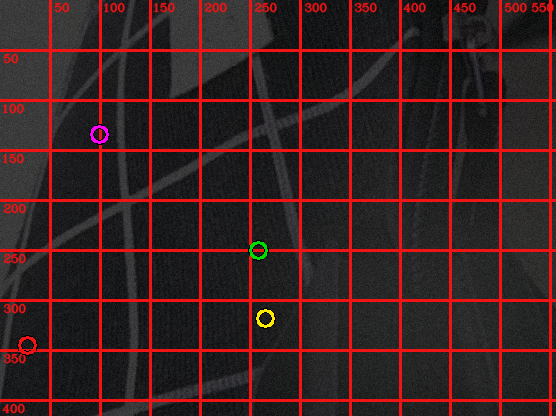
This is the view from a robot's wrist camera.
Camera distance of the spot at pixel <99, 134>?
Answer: 0.174 m.
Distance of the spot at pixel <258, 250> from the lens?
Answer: 0.120 m.
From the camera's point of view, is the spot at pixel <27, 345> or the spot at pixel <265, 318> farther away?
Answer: The spot at pixel <27, 345>.
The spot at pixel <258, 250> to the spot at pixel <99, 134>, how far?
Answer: 0.072 m.
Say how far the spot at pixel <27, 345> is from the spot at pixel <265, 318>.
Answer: 0.065 m.
